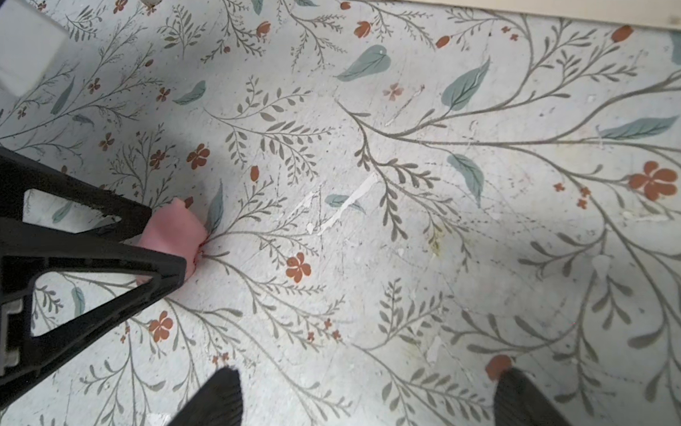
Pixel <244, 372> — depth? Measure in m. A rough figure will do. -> 0.20
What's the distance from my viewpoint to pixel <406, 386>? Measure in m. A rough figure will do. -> 0.17
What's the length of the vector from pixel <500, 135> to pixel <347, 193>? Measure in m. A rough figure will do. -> 0.08
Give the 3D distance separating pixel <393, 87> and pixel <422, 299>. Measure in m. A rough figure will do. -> 0.11
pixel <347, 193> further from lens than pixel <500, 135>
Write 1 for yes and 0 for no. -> 1
